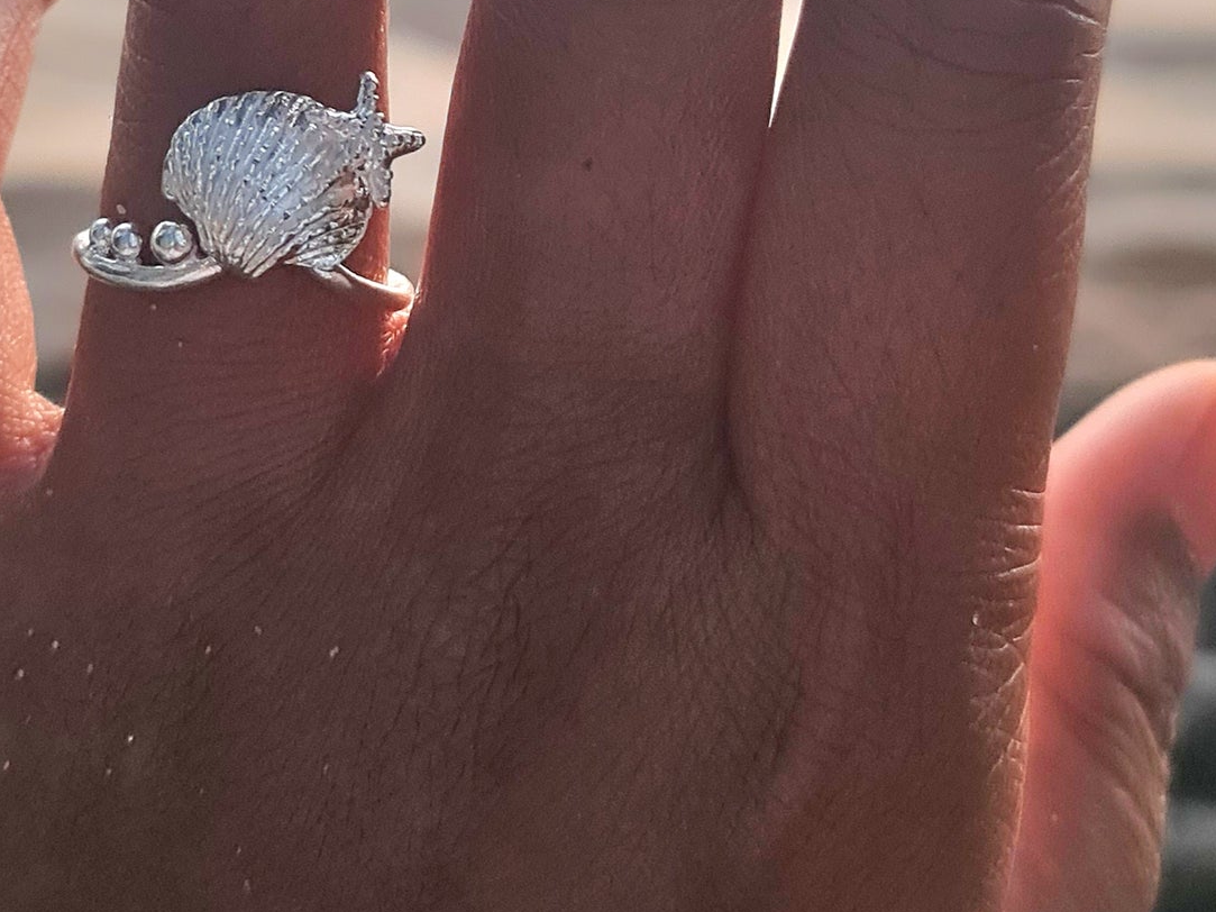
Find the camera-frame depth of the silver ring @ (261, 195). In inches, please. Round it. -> 7 inches.
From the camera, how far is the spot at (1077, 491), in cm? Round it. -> 21 centimeters.
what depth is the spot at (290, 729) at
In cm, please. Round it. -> 19 centimeters.
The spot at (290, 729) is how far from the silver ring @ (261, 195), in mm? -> 31 millimeters.
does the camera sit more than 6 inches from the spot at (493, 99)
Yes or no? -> Yes.
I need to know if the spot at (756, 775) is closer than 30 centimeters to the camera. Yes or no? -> Yes.
